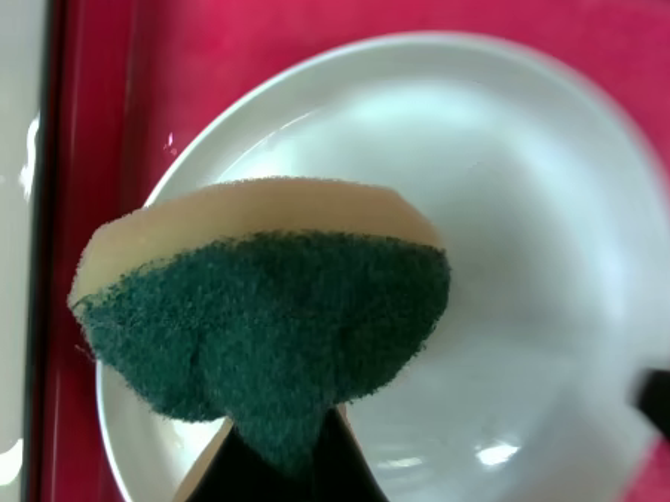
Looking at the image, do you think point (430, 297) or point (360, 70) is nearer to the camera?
point (430, 297)

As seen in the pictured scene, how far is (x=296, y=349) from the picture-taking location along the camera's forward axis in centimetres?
6.8

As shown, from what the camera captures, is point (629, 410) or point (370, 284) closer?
point (370, 284)

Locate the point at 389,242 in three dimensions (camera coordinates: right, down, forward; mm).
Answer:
(8, -1, 70)

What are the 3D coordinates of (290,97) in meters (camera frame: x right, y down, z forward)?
(-0.013, -0.043, 0.136)

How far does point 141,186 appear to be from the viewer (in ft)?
0.43

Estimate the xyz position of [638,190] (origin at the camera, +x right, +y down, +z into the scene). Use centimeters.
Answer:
(10.6, -2.1, 17.8)

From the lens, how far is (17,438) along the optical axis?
0.13 metres

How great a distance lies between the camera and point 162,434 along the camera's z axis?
0.14m

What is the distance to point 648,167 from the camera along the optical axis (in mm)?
179

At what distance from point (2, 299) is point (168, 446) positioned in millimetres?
66

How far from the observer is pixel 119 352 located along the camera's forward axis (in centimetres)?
6.6

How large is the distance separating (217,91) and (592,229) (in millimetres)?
135

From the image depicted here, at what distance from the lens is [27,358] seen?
0.418 ft

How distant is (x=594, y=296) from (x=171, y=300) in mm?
167

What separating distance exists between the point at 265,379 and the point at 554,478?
167 millimetres

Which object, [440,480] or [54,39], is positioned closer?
[54,39]

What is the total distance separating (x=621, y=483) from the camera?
0.628 ft

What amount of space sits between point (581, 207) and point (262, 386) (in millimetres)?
146

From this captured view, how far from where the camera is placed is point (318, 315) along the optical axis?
6.8 cm

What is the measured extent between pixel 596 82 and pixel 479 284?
3.08 inches

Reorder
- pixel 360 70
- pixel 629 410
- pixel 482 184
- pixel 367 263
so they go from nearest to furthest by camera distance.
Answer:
pixel 367 263 → pixel 360 70 → pixel 482 184 → pixel 629 410

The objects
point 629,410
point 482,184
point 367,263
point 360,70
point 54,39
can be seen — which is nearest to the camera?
point 367,263
